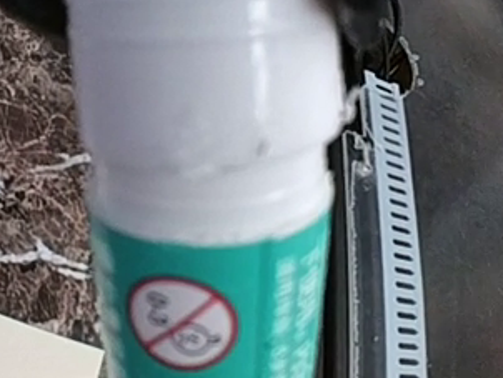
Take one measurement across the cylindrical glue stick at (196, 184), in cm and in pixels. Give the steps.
True span ≈ 2.0 cm
Opposite edges: (89, 196), (326, 171)
Apparent span = √((326 − 89)² + (196 − 171)²) = 238 px
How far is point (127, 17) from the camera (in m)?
0.04
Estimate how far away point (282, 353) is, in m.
0.05
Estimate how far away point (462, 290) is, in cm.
39.0
